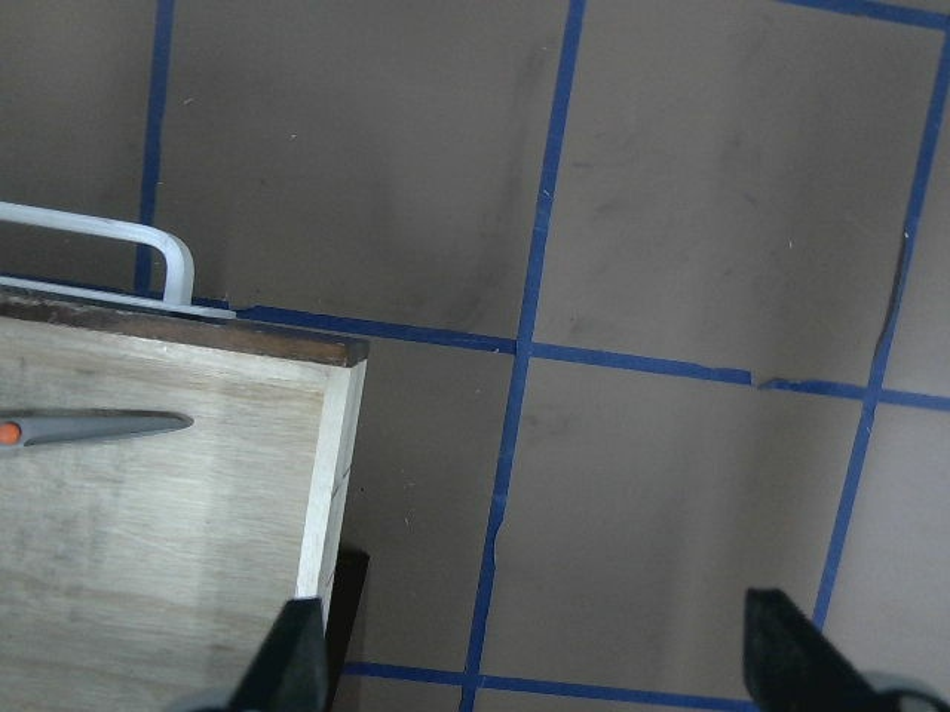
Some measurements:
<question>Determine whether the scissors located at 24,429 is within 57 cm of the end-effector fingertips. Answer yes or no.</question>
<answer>yes</answer>
